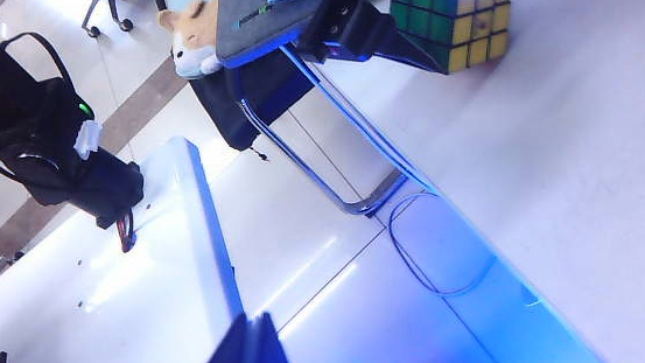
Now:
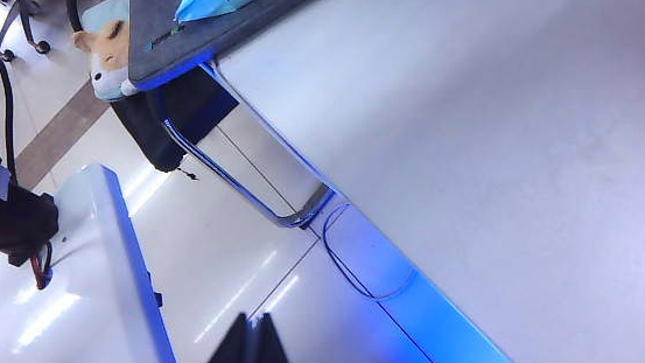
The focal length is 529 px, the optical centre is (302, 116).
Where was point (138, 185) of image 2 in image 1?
[210, 162]
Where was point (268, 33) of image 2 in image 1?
hidden
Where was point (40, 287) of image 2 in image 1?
[124, 250]
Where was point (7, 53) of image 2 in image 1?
[94, 29]
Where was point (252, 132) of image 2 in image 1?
[322, 117]
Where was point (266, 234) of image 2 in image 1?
[331, 219]
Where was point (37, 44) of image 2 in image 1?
[122, 22]
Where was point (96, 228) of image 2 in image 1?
[178, 197]
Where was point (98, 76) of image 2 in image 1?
[180, 54]
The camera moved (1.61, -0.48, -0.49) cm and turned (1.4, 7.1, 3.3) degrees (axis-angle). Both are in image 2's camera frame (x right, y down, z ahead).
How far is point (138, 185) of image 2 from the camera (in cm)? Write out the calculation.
In image 1: (210, 162)
Lens distortion: small
Corrected for the turn = (210, 162) rotated by (-1.4, -7.1, -3.3) degrees = (144, 184)
Parallax in x = 144 − 138 = 6 px, too small to triangulate
Estimated depth ≈ 177.9 cm
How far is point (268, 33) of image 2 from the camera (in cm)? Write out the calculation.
In image 1: hidden, so can't triangulate
Estimated depth ≈ 50.5 cm
